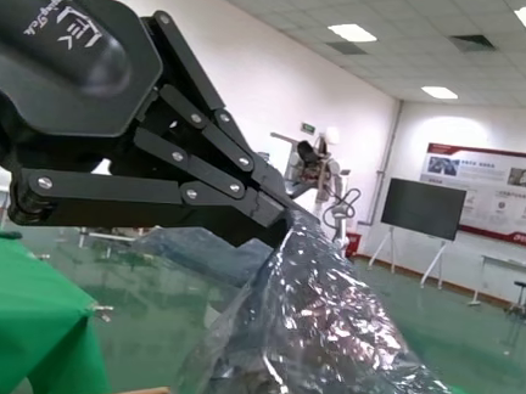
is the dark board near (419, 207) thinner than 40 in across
Yes.
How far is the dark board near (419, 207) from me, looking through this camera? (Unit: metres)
8.713 m.
